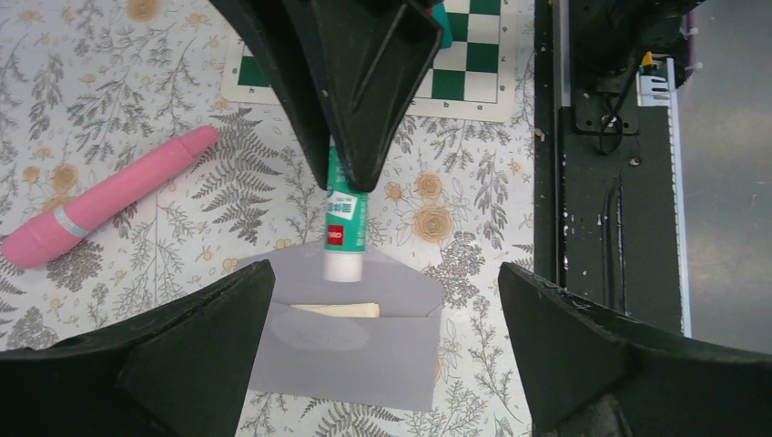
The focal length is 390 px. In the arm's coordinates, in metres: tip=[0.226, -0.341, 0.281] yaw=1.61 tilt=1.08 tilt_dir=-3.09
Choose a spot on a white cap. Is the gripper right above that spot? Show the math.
White cap: pixel (344, 263)
Going straight down, the gripper lands at: (390, 293)
Offset right in the picture: about -0.017 m
Offset up in the picture: about 0.006 m
Picture right, in the arm's axes = (cos(yaw), sin(yaw)) = (cos(1.61), sin(1.61)) = (-0.039, 0.999)
Picture up, in the arm's axes = (-sin(yaw), cos(yaw)) = (-0.999, -0.039)
Move = offset right * picture right + offset up * picture up = -0.017 * (-0.039, 0.999) + 0.006 * (-0.999, -0.039) = (-0.005, -0.017) m
New position = tip + move = (0.226, -0.341) + (-0.005, -0.017) = (0.221, -0.358) m
Length of the move = sqrt((-0.005)^2 + (-0.017)^2) = 0.018 m
Lined up (within 0.02 m)? 0.018 < 0.02, so yes
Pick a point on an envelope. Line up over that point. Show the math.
Envelope: pixel (360, 360)
Going straight down, the gripper lands at: (390, 293)
Offset right in the picture: about -0.030 m
Offset up in the picture: about -0.067 m
Picture right, in the arm's axes = (cos(yaw), sin(yaw)) = (cos(1.61), sin(1.61)) = (-0.039, 0.999)
Picture up, in the arm's axes = (-sin(yaw), cos(yaw)) = (-0.999, -0.039)
Move = offset right * picture right + offset up * picture up = -0.030 * (-0.039, 0.999) + (-0.067) * (-0.999, -0.039) = (0.068, -0.027) m
New position = tip + move = (0.226, -0.341) + (0.068, -0.027) = (0.294, -0.368) m
Length of the move = sqrt(0.068^2 + (-0.027)^2) = 0.073 m
Lined up before moving (within 0.02 m)? 0.073 >= 0.02, so no
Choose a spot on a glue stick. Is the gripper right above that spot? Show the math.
Glue stick: pixel (347, 200)
Going straight down, the gripper lands at: (390, 293)
Offset right in the picture: about -0.016 m
Offset up in the picture: about 0.033 m
Picture right, in the arm's axes = (cos(yaw), sin(yaw)) = (cos(1.61), sin(1.61)) = (-0.039, 0.999)
Picture up, in the arm's axes = (-sin(yaw), cos(yaw)) = (-0.999, -0.039)
Move = offset right * picture right + offset up * picture up = -0.016 * (-0.039, 0.999) + 0.033 * (-0.999, -0.039) = (-0.032, -0.017) m
New position = tip + move = (0.226, -0.341) + (-0.032, -0.017) = (0.194, -0.358) m
Length of the move = sqrt((-0.032)^2 + (-0.017)^2) = 0.036 m
Lined up (within 0.02 m)? 0.036 >= 0.02, so no
